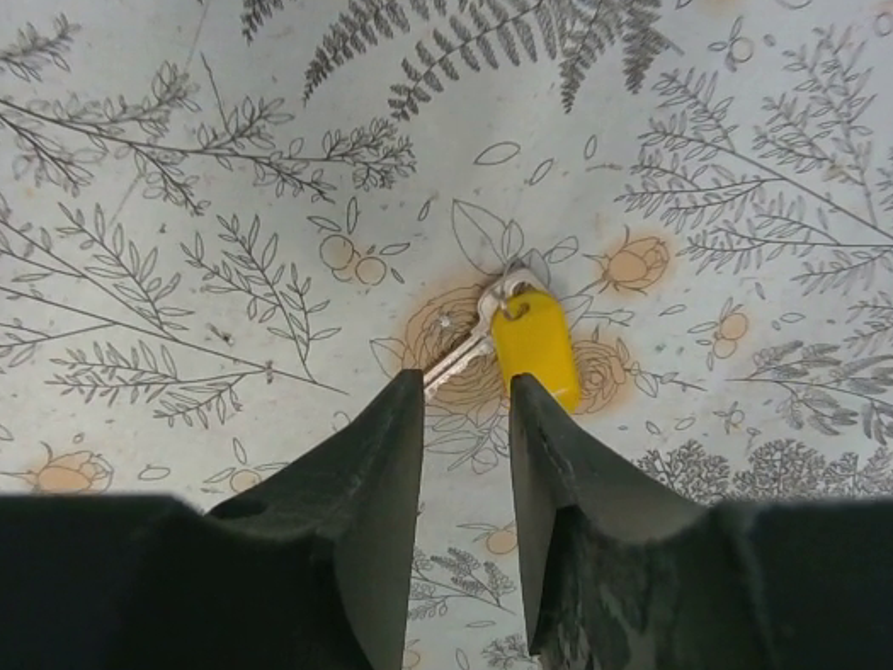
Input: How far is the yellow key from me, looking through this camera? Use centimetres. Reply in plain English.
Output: Depth: 19.1 centimetres.
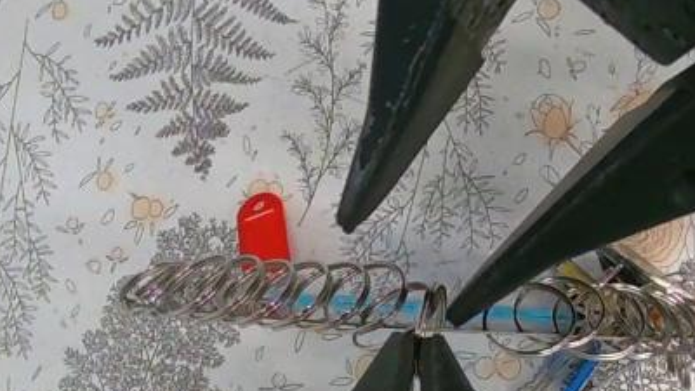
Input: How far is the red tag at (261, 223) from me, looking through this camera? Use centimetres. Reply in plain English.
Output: Depth: 29.8 centimetres.
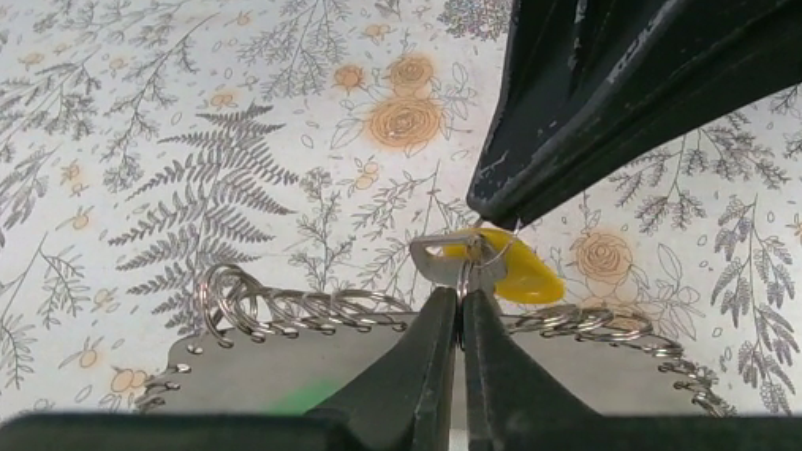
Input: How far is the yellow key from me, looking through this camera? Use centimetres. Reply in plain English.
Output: Depth: 15.5 centimetres.
